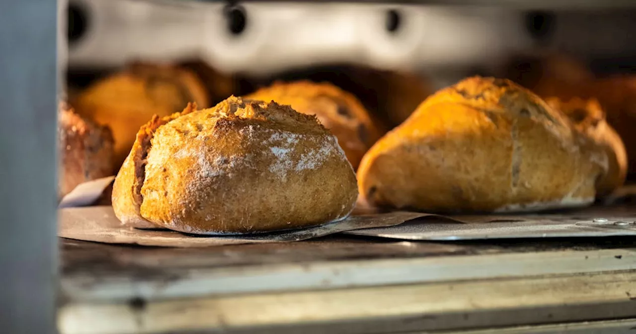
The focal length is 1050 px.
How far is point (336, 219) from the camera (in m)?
0.430
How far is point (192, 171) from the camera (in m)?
0.402
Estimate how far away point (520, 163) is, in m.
0.471
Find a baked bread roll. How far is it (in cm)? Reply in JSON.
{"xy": [482, 155], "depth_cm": 47.1}
